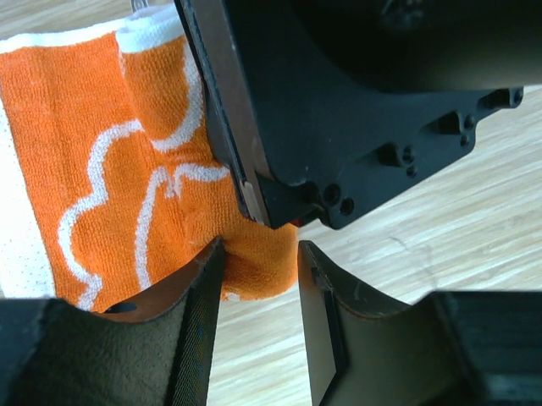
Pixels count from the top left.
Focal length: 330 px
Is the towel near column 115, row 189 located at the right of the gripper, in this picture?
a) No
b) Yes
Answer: a)
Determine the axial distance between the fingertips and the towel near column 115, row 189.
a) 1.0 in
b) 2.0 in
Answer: a)
